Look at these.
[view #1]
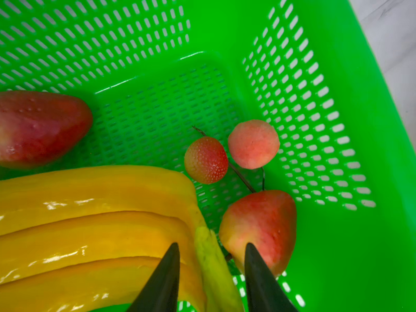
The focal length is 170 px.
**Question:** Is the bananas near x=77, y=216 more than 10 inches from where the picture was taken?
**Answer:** nope

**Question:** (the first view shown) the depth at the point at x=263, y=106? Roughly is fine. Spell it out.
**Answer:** six inches

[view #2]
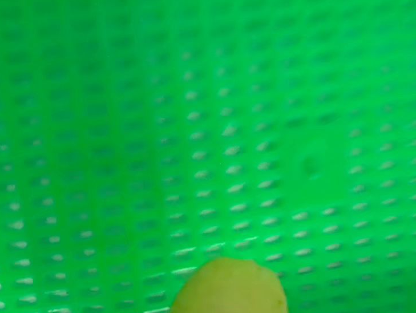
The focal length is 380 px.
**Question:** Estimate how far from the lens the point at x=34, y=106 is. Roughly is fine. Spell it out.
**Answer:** five inches

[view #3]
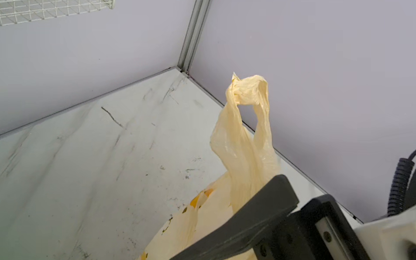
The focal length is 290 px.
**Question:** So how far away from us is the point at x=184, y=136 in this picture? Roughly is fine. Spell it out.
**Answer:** twenty-nine inches

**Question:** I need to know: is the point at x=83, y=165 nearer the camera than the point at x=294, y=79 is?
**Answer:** yep

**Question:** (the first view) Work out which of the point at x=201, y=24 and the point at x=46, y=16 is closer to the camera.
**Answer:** the point at x=46, y=16

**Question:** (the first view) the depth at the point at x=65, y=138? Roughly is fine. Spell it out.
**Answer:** six inches

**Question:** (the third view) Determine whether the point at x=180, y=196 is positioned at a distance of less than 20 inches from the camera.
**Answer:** nope

